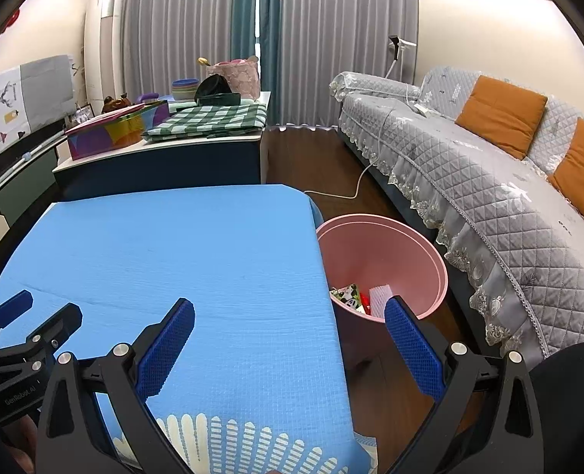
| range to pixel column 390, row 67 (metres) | 1.68 |
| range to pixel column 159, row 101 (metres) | 0.55 |
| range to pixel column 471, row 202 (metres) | 0.46 |
